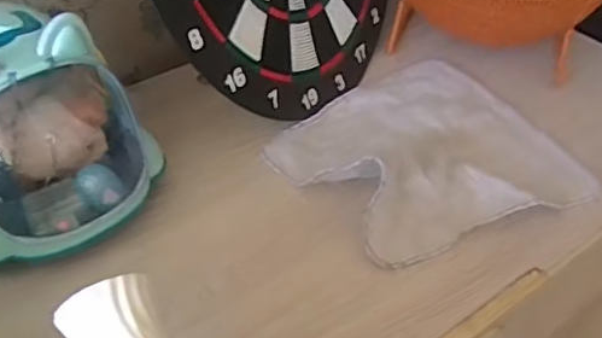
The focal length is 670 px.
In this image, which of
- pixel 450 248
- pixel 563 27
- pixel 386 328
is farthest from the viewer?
pixel 563 27

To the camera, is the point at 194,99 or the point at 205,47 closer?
the point at 205,47

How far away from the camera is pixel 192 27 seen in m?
0.60

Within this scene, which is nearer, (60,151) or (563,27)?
(60,151)

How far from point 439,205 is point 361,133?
0.459 ft

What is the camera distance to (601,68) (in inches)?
32.33

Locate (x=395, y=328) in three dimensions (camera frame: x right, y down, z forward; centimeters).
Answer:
(7.8, 13.3, 54.8)

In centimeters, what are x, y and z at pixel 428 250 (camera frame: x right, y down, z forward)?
(11.5, 7.4, 60.3)

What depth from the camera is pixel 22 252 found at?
0.55 m

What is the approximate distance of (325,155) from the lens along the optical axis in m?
0.70

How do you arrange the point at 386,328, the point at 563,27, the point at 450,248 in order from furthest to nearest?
the point at 563,27, the point at 450,248, the point at 386,328

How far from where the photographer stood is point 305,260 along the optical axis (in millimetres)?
594

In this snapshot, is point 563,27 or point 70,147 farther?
point 563,27

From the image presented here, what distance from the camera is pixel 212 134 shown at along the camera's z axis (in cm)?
72.6

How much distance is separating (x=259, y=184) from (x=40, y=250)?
213 millimetres

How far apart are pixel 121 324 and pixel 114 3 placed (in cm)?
46.6

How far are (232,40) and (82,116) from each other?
6.36 inches

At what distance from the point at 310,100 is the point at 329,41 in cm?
7.6

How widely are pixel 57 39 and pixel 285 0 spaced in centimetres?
25.5

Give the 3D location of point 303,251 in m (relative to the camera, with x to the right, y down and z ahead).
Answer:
(0.002, 0.075, 0.600)

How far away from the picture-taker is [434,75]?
80.8cm

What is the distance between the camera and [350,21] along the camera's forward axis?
31.07 inches

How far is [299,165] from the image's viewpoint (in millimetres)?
686
